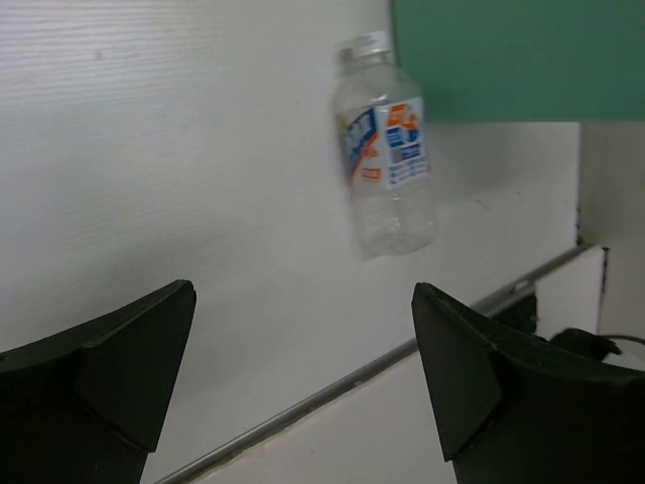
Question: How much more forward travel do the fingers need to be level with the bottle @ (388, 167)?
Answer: 18.6 cm

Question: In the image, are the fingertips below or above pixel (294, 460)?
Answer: Above

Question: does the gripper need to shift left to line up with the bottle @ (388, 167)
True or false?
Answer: False

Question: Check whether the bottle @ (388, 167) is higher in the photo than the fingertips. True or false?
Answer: True

